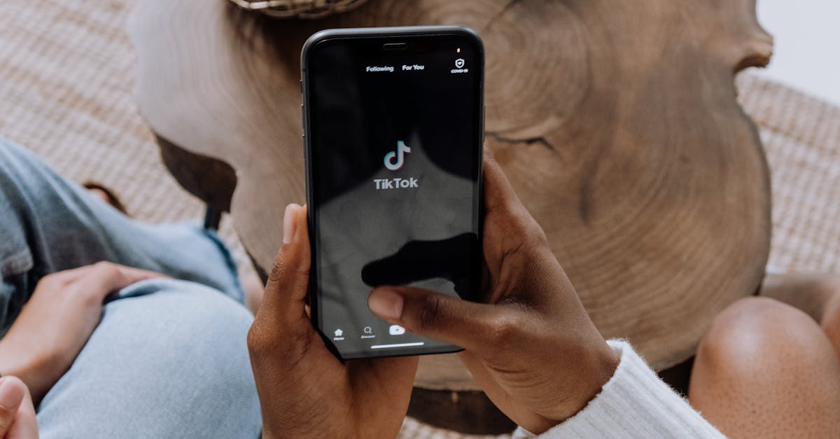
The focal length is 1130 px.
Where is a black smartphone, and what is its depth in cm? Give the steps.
Location: (391, 175)
Endpoints: (379, 354), (402, 29)
Apparent size = sqrt((402 - 379)**2 + (354 - 29)**2) = 326 px
Physical size ~ 13.9 cm
Depth = focal length * physical size / apparent size = 1130 * 13.9 / 326 = 48.2 cm
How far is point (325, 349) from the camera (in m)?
0.499
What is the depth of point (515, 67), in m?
0.639
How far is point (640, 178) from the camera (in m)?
0.622
